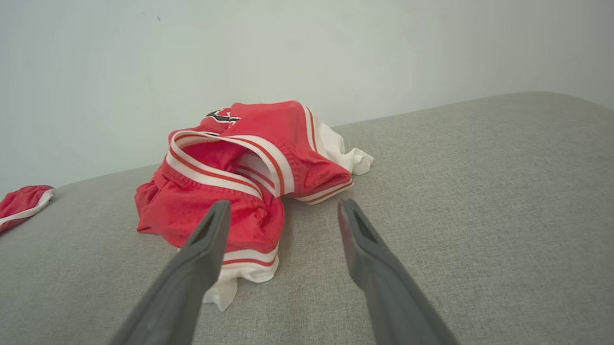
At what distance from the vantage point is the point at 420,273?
0.181 m

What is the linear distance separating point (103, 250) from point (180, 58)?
0.456m

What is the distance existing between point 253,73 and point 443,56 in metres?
0.385

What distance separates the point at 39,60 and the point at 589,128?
1013 mm

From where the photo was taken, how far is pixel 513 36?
1.746 ft

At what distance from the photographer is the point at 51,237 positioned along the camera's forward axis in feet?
1.079

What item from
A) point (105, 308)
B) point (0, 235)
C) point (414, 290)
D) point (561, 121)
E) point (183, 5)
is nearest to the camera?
point (414, 290)

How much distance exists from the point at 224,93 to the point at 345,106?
27.1 cm

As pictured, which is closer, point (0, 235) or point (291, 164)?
point (291, 164)

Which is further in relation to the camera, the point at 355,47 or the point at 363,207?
the point at 355,47

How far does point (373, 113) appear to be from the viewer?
61.2cm

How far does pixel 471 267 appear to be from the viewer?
0.583ft

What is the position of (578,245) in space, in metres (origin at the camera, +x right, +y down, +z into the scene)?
(0.184, 0.049, 0.175)

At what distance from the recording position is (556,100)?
0.407 meters

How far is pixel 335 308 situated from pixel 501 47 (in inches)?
23.98

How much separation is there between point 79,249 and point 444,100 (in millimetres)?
679

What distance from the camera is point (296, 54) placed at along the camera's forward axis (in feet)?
1.873

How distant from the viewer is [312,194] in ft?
0.788

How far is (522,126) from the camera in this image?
331 millimetres

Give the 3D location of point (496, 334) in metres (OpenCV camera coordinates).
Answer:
(0.107, 0.091, 0.142)

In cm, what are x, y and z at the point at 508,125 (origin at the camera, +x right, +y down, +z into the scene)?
(24.7, -5.7, 33.7)

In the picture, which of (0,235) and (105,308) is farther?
(0,235)

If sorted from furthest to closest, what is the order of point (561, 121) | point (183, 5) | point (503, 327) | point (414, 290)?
point (183, 5) > point (561, 121) > point (503, 327) > point (414, 290)
